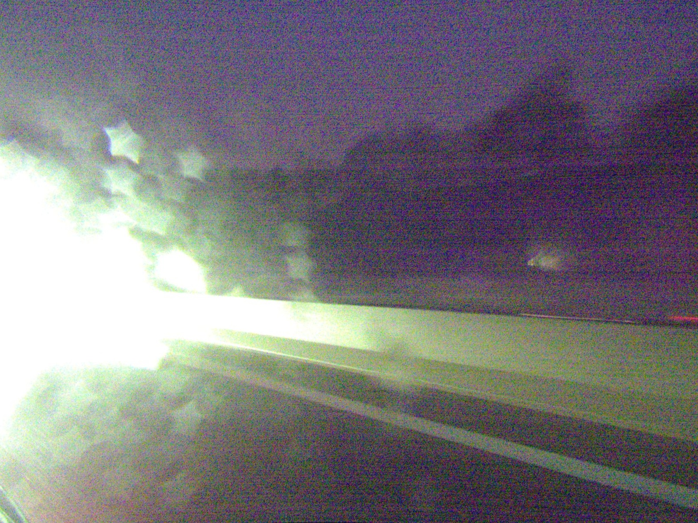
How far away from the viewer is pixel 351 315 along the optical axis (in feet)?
20.9

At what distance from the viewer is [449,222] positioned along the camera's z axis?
3674 centimetres

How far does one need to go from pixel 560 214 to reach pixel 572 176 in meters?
3.91

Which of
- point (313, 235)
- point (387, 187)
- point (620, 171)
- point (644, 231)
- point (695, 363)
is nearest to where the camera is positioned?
point (695, 363)

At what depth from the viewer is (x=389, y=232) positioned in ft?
134

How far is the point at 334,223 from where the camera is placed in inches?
1790

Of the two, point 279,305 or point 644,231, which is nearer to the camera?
point 279,305

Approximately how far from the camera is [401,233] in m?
39.0

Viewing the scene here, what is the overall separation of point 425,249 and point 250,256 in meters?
23.5

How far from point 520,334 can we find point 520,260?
27.7 metres

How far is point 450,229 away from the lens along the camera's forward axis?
113ft

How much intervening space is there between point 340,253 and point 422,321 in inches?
1445

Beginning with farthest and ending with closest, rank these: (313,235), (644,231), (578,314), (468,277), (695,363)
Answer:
(313,235), (468,277), (644,231), (578,314), (695,363)

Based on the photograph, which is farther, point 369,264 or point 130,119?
point 369,264

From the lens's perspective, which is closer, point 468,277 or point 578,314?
point 578,314

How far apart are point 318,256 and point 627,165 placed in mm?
27381

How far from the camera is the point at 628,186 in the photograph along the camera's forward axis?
118 ft

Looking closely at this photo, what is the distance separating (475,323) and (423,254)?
31.3 m

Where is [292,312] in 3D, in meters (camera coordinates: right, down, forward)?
(-0.93, 0.81, 7.12)

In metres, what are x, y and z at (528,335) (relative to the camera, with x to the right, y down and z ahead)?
(1.89, 0.76, 4.74)

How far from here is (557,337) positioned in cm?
460

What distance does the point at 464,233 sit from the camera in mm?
34025

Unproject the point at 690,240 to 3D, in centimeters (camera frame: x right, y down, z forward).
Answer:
(1866, -112, 2501)
